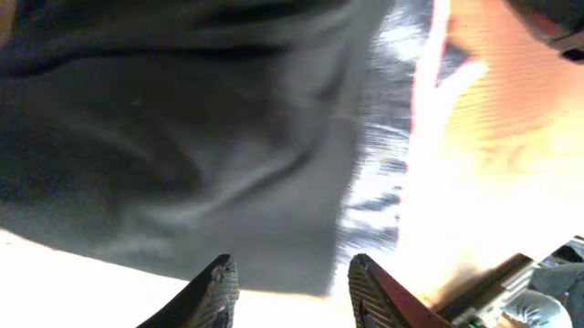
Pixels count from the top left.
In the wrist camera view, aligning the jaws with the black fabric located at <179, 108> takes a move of 5.3 cm to the left and 3.4 cm up.
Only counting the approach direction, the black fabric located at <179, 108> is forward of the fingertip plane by 6.6 cm.
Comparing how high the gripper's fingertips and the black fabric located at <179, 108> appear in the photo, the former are lower.
